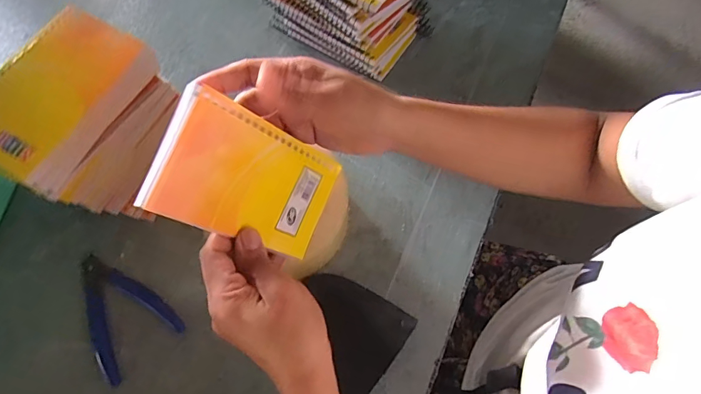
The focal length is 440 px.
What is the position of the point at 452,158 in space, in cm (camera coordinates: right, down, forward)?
(8.0, -3.0, 34.2)

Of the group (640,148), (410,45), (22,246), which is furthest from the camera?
(410,45)

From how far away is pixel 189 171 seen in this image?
265 millimetres

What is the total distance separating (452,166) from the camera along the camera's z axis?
0.353 meters

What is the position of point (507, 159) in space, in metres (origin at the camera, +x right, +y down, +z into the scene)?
(0.128, -0.030, 0.354)

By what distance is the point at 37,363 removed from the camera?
37.6cm

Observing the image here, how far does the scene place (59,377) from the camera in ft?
1.218

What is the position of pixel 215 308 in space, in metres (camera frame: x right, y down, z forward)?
(-0.084, 0.070, 0.271)

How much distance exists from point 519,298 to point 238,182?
36.9 centimetres

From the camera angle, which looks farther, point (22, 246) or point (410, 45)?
point (410, 45)

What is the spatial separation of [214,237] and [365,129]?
12.5cm

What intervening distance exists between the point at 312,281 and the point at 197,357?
0.388ft

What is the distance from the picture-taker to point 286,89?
0.256 meters

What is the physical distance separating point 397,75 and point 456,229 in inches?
7.31

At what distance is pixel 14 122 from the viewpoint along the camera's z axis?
306 mm

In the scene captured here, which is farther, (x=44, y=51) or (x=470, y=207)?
(x=470, y=207)

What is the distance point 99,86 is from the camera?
0.335 meters

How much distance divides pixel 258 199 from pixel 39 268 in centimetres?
26.1

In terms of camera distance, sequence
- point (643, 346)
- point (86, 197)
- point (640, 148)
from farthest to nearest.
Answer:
point (86, 197) → point (640, 148) → point (643, 346)

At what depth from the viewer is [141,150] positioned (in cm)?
38.6

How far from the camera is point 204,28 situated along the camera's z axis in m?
0.518

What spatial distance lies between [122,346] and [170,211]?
0.193 meters

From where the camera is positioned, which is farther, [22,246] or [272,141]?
[22,246]
